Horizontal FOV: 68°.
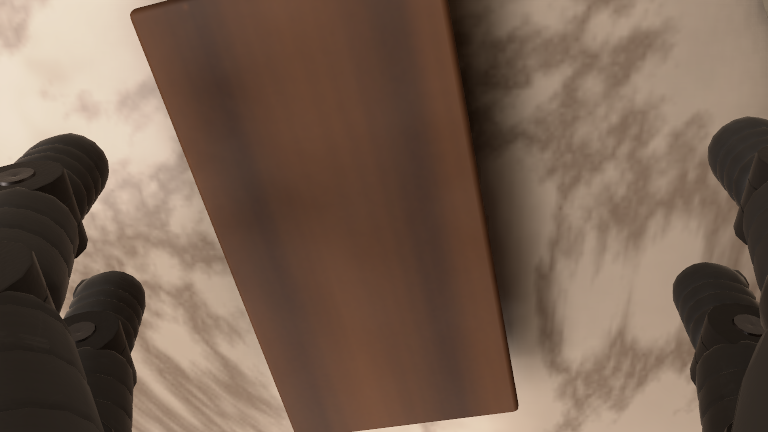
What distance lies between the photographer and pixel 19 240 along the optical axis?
8.5 cm

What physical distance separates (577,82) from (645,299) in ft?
0.275

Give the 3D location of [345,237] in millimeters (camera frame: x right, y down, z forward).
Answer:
(-11, 6, 168)

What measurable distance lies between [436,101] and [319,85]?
31mm

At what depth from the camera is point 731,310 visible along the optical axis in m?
0.122

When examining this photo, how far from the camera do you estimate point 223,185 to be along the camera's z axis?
0.164 meters

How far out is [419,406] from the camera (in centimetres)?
19.4

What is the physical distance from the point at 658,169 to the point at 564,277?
0.156 feet

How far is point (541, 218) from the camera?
0.192m

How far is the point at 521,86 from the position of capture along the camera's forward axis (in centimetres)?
17.4

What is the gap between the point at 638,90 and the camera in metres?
0.172

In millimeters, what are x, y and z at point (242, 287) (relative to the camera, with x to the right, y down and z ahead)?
(-44, 22, 178)

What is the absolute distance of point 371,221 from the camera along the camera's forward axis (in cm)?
16.5

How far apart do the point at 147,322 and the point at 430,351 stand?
0.113 m

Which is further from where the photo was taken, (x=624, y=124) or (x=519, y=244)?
(x=519, y=244)

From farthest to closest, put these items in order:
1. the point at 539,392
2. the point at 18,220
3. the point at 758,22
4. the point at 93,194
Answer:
the point at 539,392 → the point at 758,22 → the point at 93,194 → the point at 18,220

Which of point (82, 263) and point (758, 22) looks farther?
point (82, 263)

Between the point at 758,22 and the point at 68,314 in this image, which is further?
the point at 758,22

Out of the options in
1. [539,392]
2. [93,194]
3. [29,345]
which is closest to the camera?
[29,345]

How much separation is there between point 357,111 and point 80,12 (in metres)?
0.094

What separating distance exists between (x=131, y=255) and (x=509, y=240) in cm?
13.6

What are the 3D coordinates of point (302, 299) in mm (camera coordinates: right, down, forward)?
(-26, 26, 179)

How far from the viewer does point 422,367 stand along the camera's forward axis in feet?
0.614
